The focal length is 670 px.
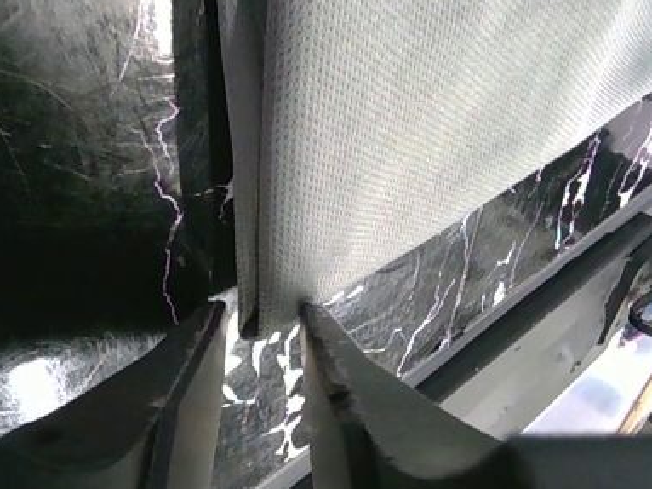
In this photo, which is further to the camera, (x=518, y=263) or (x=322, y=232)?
(x=518, y=263)

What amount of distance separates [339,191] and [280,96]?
0.028m

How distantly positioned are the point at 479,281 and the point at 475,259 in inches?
0.69

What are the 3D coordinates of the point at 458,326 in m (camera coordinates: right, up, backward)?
(0.052, -0.032, -0.266)

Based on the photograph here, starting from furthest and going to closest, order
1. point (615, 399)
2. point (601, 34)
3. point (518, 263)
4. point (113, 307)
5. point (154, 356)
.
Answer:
point (615, 399) > point (518, 263) > point (601, 34) > point (113, 307) > point (154, 356)

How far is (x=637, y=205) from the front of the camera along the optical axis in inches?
14.79

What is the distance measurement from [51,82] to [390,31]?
6.0 cm

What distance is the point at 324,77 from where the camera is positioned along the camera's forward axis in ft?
0.376

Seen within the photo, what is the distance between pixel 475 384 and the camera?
1.044 ft

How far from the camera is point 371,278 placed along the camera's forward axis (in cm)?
19.6

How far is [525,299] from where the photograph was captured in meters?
0.334

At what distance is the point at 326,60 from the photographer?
11.3 centimetres

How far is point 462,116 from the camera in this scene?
153 mm

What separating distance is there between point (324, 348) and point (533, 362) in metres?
0.277

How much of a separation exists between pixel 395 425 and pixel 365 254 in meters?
0.075

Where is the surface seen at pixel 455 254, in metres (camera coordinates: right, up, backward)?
(0.043, -0.003, -0.229)

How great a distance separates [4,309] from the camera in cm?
10.8

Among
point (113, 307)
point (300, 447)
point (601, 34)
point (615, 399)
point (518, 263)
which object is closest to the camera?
point (113, 307)

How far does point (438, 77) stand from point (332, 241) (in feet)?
0.131

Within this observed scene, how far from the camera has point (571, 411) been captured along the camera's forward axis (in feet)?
1.720

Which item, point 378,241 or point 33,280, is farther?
point 378,241

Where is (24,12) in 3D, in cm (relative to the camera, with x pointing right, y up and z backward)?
(-4.1, 3.2, -8.6)

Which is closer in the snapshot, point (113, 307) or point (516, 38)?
point (113, 307)
